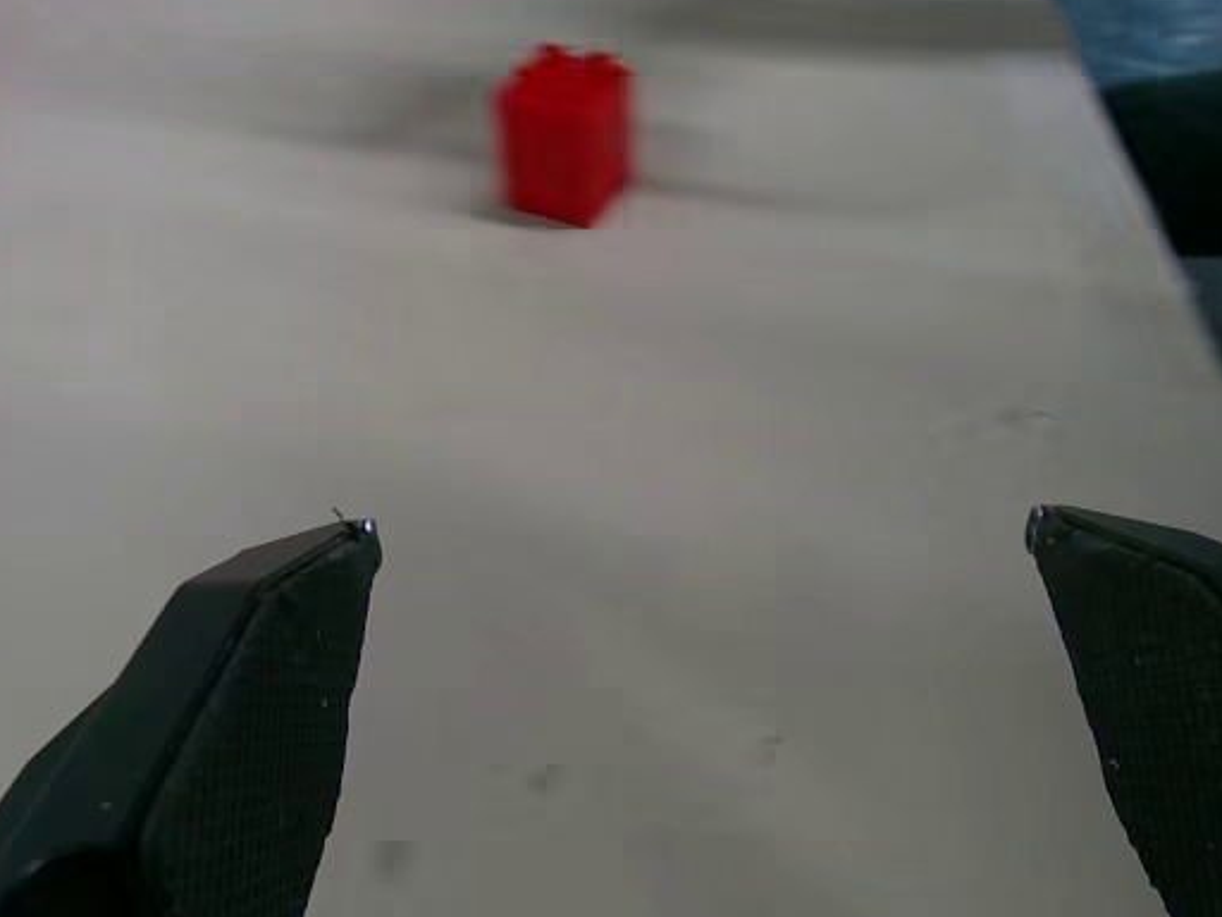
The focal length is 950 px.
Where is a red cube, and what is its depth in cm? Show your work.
Pixel: (566, 137)
Edge pixels: (563, 46), (563, 223)
Span in pixels = 223 - 46 = 177 px
Physical span ≈ 5.0 cm
Distance = focal length × physical span / span in pixels = 950 × 5.0 / 177 = 26.8 cm
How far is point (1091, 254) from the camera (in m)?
0.28
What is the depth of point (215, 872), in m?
0.06
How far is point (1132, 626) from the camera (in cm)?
8.4
